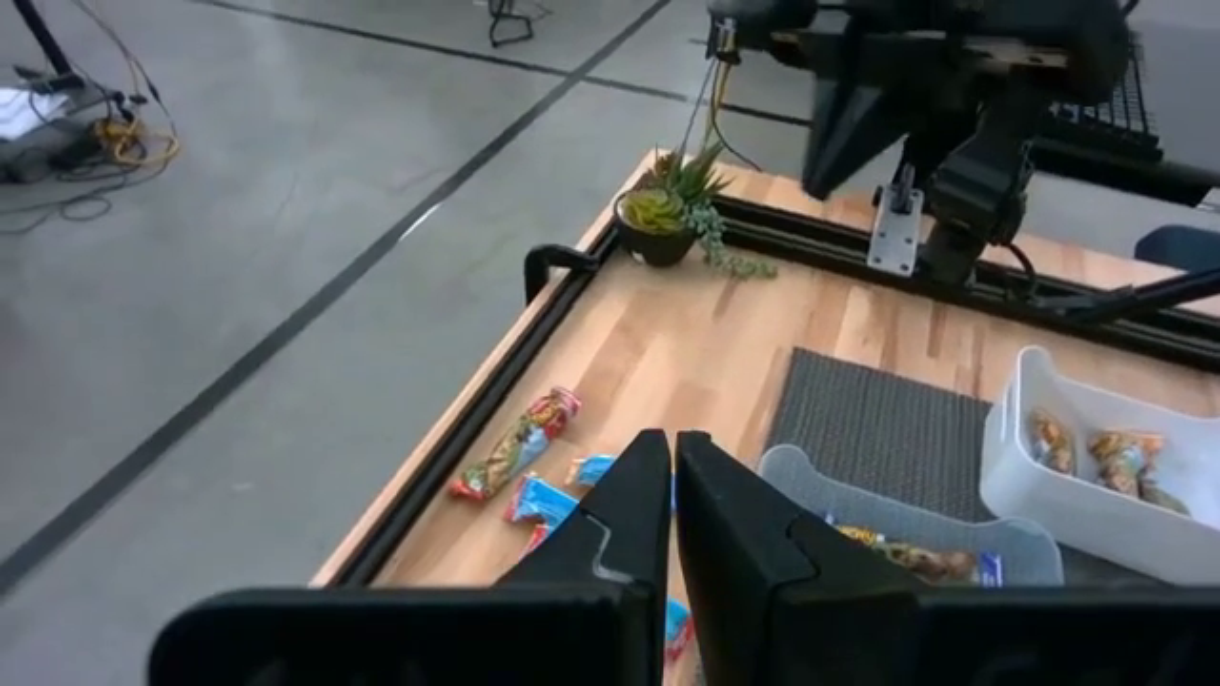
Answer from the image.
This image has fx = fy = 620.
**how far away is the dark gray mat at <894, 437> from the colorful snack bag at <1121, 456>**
7.0 inches

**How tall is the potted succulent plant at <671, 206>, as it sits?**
3.6 inches

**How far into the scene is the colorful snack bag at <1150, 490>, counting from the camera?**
19.9 inches

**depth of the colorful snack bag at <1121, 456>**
20.1 inches

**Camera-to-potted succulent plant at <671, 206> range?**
26.4 inches

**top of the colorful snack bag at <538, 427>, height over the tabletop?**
1.0 inches

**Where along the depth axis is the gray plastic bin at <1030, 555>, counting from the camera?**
16.2 inches

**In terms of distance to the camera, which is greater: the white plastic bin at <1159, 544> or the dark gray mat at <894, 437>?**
The dark gray mat

